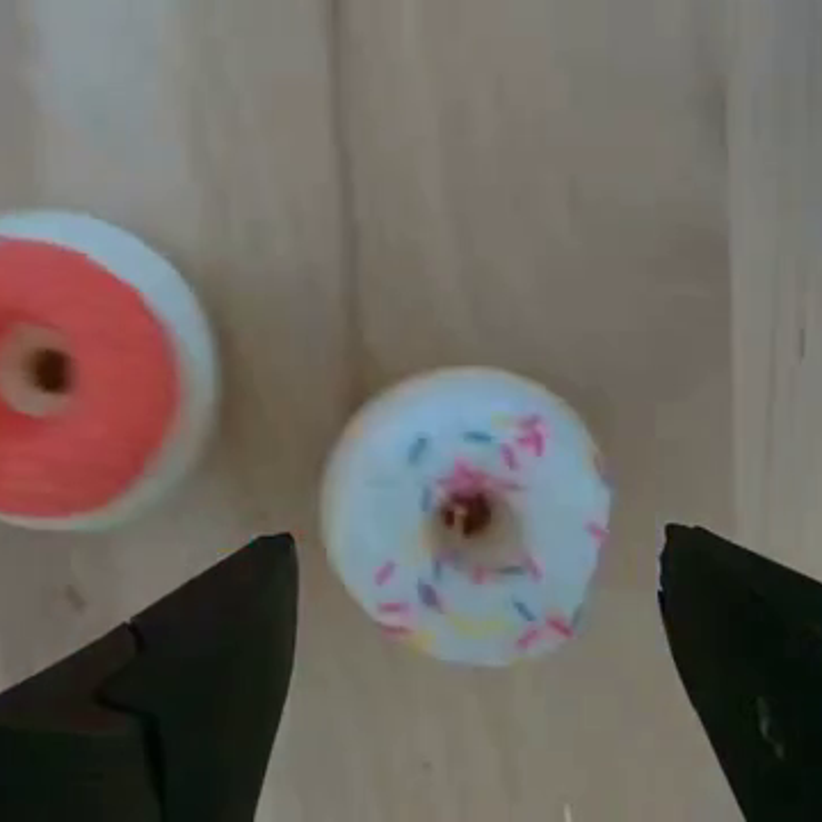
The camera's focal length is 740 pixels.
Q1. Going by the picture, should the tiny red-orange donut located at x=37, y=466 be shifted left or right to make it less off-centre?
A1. Right

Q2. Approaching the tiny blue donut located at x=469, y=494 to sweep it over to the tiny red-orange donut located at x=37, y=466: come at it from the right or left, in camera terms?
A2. Right

